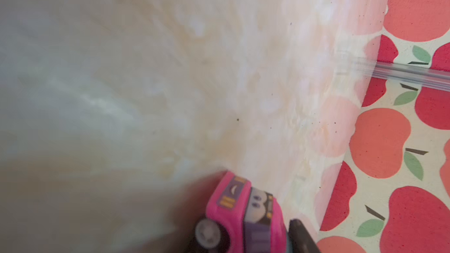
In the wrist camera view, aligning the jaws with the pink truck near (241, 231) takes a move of 0.2 cm to the left and 2.1 cm up.
